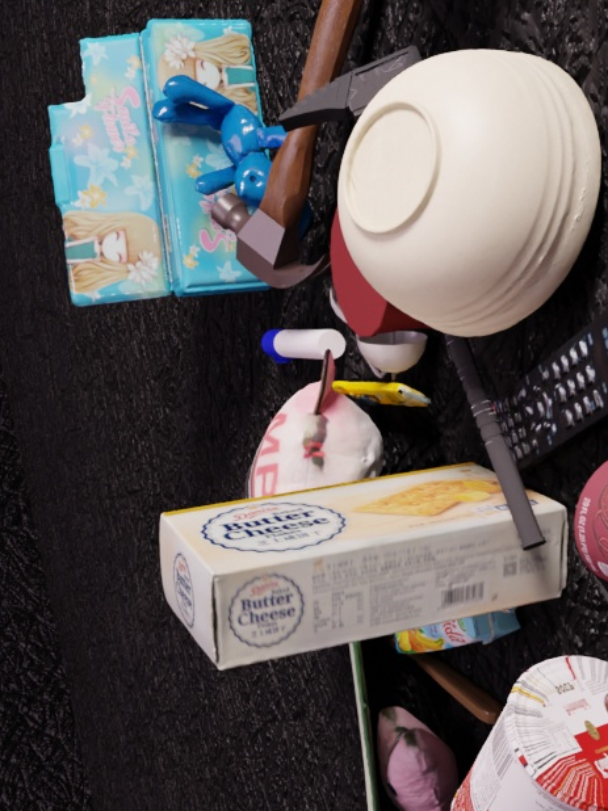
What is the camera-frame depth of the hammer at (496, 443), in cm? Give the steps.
Edge pixels: (400, 50), (528, 549)
Actual size parallel to the image plane ≈ 29.6 cm
Size in pixels = √((528 - 400)² + (549 - 50)²) = 515 px
Focal length ≈ 1200 px
Distance from the camera = focal length · actual size / size in pixels = 1200 · 29.6 / 515 = 69.0 cm
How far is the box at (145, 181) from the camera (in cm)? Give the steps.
Edge pixels: (157, 19), (157, 297)
Actual size parallel to the image plane ≈ 23.5 cm
Size in pixels = 297 - 19 = 278 px
Distance from the camera = focal length · actual size / size in pixels = 1200 · 23.5 / 278 = 101.4 cm
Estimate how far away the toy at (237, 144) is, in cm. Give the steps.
Edge pixels: (151, 112), (268, 175)
Actual size parallel to the image plane ≈ 10.7 cm
Size in pixels = √((268 - 151)² + (175 - 112)²) = 133 px
Distance from the camera = focal length · actual size / size in pixels = 1200 · 10.7 / 133 = 96.5 cm
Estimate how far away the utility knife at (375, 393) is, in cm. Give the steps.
Edge pixels: (332, 388), (427, 397)
Actual size parallel to the image plane ≈ 6.6 cm
Size in pixels = √((427 - 332)² + (397 - 388)²) = 95 px
Distance from the camera = focal length · actual size / size in pixels = 1200 · 6.6 / 95 = 83.4 cm
